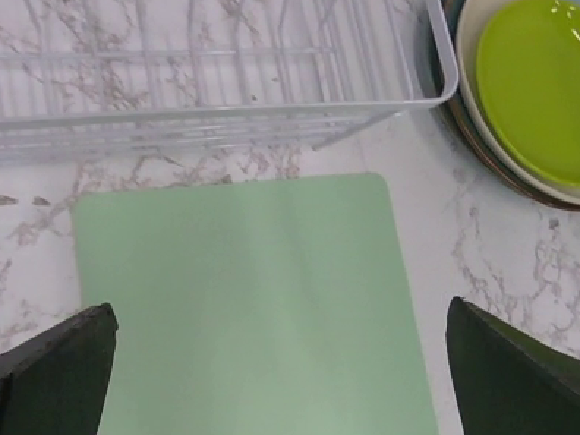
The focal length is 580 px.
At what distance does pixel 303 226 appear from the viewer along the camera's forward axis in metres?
0.39

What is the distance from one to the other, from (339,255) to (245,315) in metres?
0.08

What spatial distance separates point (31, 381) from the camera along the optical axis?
3.91 inches

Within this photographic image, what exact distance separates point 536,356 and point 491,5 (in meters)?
0.41

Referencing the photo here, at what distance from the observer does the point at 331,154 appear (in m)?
0.41

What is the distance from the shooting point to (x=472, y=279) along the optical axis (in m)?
0.43

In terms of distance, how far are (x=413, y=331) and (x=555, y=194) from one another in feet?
0.47

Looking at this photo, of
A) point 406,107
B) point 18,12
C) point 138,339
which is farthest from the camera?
point 18,12

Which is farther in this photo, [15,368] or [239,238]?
[239,238]

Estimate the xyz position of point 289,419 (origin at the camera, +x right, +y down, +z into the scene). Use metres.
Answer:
(0.000, 0.127, 0.353)

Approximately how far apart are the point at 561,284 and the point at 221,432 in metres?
0.30

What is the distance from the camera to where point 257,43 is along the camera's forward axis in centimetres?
41.2

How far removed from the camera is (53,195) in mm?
338

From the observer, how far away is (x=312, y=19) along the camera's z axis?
0.43m

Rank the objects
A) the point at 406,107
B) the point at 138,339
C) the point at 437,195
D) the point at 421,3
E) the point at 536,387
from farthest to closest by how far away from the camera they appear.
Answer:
1. the point at 421,3
2. the point at 437,195
3. the point at 138,339
4. the point at 406,107
5. the point at 536,387

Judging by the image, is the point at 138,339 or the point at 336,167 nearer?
the point at 138,339

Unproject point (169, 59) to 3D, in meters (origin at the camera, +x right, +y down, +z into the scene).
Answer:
(-0.080, -0.105, 0.386)

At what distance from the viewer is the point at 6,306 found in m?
0.32

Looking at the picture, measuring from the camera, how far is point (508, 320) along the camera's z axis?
1.421 feet

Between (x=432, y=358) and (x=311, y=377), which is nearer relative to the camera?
(x=311, y=377)

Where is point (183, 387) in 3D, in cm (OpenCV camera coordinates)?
(-6.3, 10.1, 33.6)

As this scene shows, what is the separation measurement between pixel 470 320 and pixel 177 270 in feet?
0.82

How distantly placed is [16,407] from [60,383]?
1.8 cm
